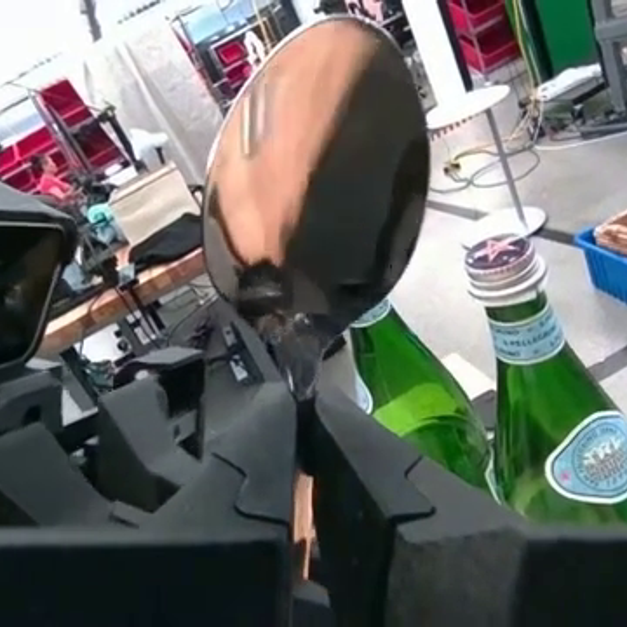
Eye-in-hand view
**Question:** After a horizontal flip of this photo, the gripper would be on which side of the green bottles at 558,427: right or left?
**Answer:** right

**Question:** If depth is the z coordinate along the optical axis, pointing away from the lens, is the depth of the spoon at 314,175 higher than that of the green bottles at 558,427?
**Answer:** no

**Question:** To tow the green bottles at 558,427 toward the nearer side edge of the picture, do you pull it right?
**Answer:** yes

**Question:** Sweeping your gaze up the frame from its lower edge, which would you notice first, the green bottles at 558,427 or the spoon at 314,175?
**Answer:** the green bottles

